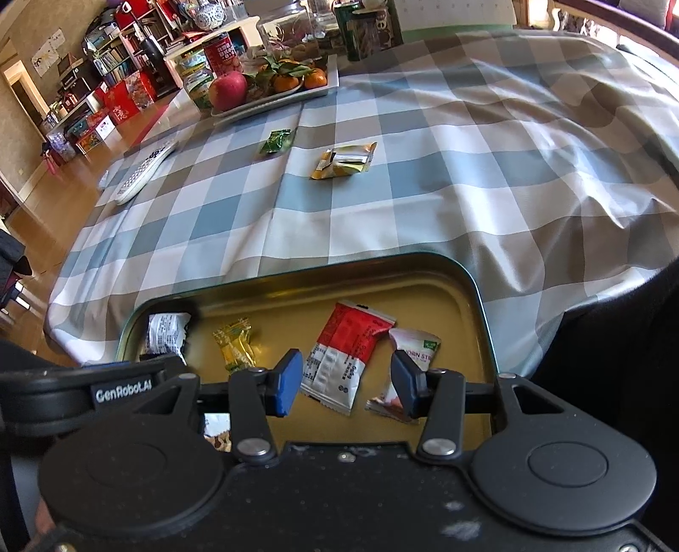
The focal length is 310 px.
(1) camera to the point at <95, 147> distance pls
Use centimetres. No need to be exact.
Solution: 208
(2) the point at <173, 325> or the point at <218, 171> nearer to camera
Solution: point at <173, 325>
(3) Where in the image can you see the tin tray?
Solution: <475, 297>
